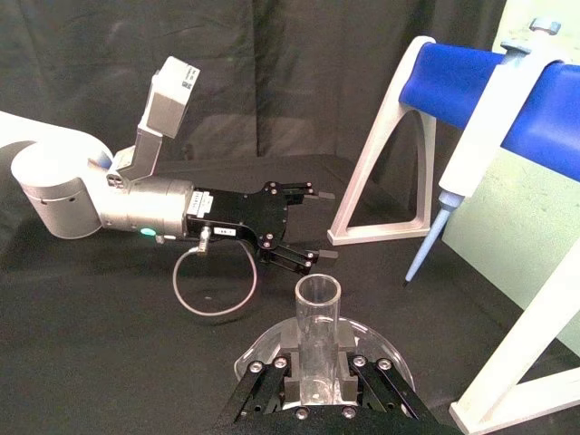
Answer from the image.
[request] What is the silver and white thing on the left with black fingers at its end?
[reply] A robot arm with a gripper
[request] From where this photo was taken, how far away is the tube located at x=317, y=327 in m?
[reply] 0.135 meters
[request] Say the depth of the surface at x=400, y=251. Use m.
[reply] 0.515 meters
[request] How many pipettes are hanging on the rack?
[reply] One
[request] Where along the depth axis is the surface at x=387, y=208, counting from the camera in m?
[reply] 0.615 meters
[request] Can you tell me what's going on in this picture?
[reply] A gripper in the foreground holds a clear glass cylinder on a round base, facing another robot arm, with a pipette hanging from a blue and white stand on the right, all on a black surface.
